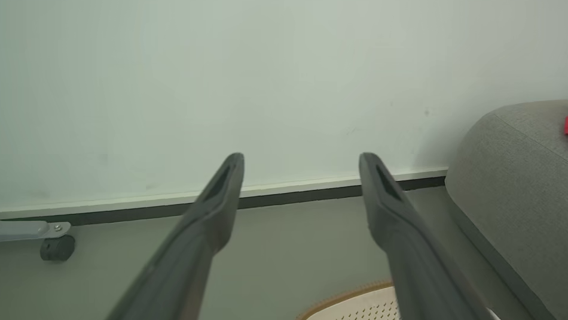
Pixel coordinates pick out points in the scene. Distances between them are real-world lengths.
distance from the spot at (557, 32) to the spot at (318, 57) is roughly 0.606 metres
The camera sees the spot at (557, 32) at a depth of 0.626 metres.
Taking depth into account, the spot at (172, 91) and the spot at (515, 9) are 0.763 metres apart.
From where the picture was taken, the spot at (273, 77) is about 0.591 metres away.
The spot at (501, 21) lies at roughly 0.594 metres from the camera.
